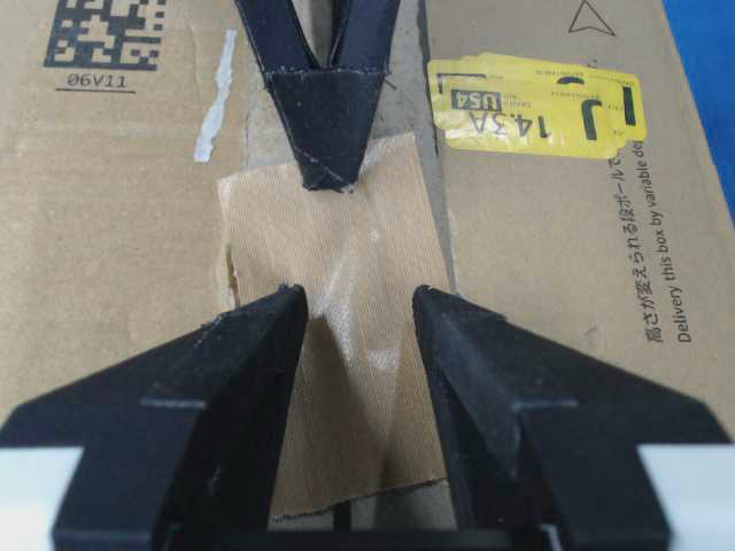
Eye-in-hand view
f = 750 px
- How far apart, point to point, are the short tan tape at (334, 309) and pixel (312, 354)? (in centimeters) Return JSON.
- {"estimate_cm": 1.2}
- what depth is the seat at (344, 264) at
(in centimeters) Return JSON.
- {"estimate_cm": null}
